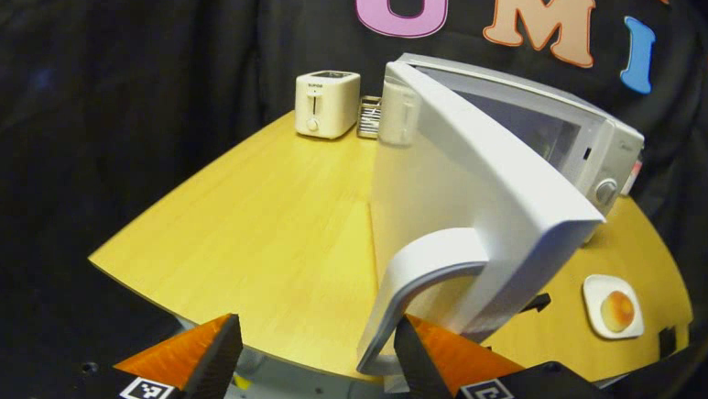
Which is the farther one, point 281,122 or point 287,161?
point 281,122

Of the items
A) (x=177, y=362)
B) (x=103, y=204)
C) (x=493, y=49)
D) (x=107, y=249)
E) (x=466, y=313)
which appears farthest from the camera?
(x=493, y=49)

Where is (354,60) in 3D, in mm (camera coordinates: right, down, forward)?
(11, -461, 776)

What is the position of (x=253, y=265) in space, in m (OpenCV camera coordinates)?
(-0.124, 0.094, 0.342)

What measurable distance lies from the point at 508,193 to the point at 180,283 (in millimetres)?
349

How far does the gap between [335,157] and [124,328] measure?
2.776 ft

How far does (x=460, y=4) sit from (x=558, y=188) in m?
0.804

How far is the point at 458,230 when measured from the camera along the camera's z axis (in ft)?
0.383

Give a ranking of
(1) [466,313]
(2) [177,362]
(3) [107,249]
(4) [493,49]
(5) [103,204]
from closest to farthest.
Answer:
(2) [177,362]
(1) [466,313]
(3) [107,249]
(5) [103,204]
(4) [493,49]

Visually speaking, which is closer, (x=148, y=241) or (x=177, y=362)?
(x=177, y=362)

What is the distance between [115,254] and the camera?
304 millimetres

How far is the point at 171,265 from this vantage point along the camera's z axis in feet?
1.030

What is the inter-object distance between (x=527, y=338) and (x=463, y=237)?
318mm

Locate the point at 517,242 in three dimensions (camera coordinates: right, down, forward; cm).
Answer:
(5.4, 1.6, 8.5)

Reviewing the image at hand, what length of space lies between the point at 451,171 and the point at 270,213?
349mm

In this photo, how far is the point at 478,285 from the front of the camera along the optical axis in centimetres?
10.6

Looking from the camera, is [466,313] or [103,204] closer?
[466,313]

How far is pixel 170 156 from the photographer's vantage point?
2.171ft

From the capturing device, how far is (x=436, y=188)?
0.168 metres

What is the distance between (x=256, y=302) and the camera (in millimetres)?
294

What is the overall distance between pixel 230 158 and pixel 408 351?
576 millimetres

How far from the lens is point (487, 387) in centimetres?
7.2

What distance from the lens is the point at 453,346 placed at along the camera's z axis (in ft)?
0.351
